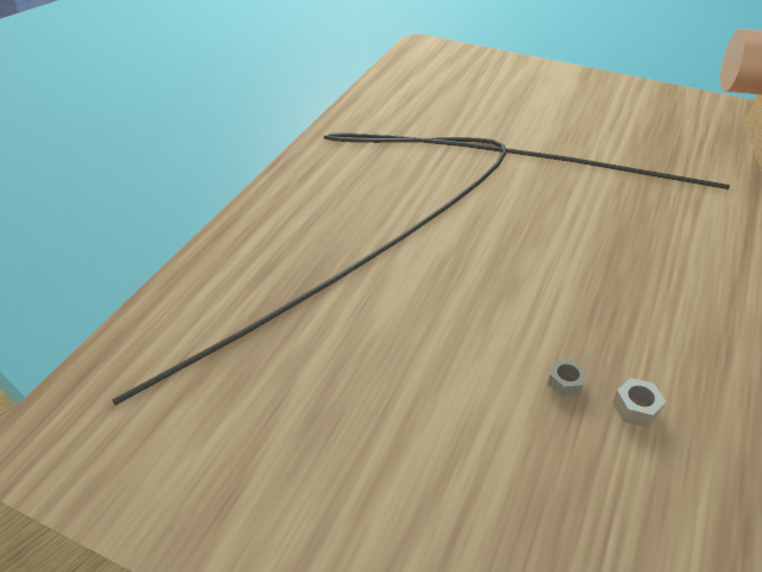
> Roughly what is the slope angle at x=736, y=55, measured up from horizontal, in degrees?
90°
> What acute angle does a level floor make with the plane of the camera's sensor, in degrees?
46°
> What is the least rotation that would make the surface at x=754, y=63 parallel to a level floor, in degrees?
69°
